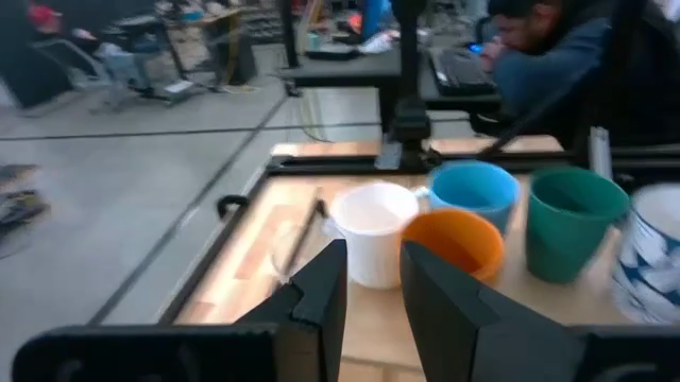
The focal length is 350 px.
camera to the spot at pixel (78, 244) distance pls
I need it in meters. Number only.
2.17
Which is at a greater distance from the camera, the spot at pixel (237, 292) or the spot at pixel (196, 34)?
spot at pixel (196, 34)
In terms of distance to the camera, which is greater: the spot at pixel (615, 154) or the spot at pixel (26, 34)?
spot at pixel (26, 34)
Can you tell how far the spot at pixel (174, 240) is from the camera, in meters? Number only.
2.13
Could you tell me how far apart the spot at pixel (78, 244) and the spot at pixel (122, 168) really are, in meters? Number only.
1.10
Estimate depth: the spot at pixel (122, 168). I need it in meters. Number only.
3.07
From the spot at pixel (196, 34), how far is the spot at pixel (237, 292), in meters? Number only.
4.59
